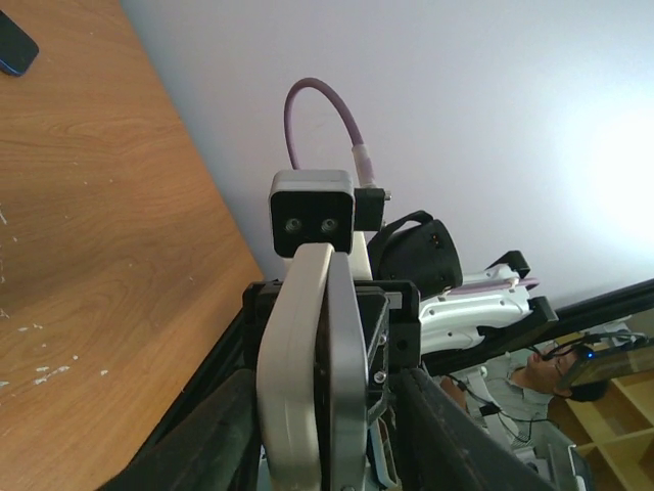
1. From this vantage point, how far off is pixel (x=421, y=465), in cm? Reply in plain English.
Approximately 7 centimetres.
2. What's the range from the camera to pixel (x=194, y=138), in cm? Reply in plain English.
It's 77 centimetres away.
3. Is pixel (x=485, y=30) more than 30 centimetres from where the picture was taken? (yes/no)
yes
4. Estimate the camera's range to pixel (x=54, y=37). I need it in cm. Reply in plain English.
About 49 centimetres from the camera.
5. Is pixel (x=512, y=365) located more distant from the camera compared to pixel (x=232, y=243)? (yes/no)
yes
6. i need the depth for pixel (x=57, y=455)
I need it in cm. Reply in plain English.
Around 31 centimetres.
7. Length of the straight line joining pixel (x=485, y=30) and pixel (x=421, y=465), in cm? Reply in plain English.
The distance is about 75 centimetres.
